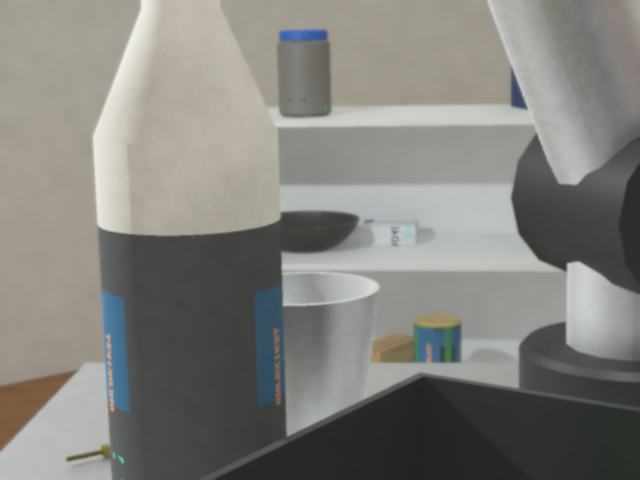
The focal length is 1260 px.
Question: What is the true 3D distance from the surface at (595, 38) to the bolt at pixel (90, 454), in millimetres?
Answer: About 349 millimeters, straight-line.

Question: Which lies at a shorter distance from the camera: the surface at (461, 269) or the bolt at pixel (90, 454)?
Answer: The bolt at pixel (90, 454) is closer to the camera.

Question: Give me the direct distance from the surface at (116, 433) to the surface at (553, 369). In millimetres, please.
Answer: ~292 millimeters

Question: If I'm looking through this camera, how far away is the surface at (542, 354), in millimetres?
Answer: Close to 734 millimeters.

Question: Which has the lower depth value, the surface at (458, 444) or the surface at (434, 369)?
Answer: The surface at (458, 444) sits closer.

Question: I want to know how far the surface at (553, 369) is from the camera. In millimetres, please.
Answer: Depth: 716 millimeters.

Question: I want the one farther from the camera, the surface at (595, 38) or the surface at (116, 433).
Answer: It's the surface at (595, 38).

